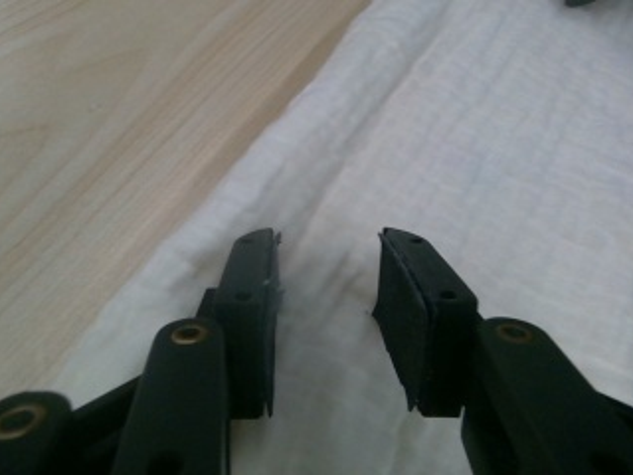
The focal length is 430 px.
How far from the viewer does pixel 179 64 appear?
14.0cm

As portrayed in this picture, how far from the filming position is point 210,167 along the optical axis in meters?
0.13

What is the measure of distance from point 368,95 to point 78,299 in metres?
0.12

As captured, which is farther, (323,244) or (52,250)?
(323,244)

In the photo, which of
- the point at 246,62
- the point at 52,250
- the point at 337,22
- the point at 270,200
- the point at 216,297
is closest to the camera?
the point at 216,297

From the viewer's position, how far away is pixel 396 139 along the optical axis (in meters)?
0.15

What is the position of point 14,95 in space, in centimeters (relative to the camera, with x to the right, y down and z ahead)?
(-8.8, -4.1, 11.9)

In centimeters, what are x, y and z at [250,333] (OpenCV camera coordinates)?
(-1.1, 1.6, 7.2)

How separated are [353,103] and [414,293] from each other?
0.305 ft

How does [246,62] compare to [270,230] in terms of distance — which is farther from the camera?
[246,62]

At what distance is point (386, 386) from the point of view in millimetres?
112

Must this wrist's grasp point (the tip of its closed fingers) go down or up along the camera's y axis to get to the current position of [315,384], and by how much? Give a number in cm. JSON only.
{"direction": "down", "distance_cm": 2.9}

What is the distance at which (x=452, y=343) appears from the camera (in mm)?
73

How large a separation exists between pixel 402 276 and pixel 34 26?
0.14 meters

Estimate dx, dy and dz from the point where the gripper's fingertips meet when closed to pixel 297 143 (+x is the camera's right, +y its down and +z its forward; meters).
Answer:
(-0.008, -0.037, 0.022)

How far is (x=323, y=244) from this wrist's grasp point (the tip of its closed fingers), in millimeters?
13

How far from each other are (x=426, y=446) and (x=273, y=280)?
6.1cm

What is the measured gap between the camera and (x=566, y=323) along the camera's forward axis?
0.451ft

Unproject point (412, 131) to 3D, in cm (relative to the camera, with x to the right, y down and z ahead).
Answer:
(3.4, -3.7, 15.5)

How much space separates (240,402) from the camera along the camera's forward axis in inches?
2.87

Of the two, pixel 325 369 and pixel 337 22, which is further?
pixel 337 22

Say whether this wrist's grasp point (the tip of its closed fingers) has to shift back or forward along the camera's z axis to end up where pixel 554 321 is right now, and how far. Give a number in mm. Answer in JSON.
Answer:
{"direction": "forward", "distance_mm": 22}

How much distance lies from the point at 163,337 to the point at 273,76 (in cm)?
10.9

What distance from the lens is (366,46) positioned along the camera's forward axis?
16.3 cm

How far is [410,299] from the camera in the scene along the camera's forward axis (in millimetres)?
80

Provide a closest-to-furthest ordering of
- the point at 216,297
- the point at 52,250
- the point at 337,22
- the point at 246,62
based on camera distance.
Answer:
the point at 216,297 < the point at 52,250 < the point at 246,62 < the point at 337,22
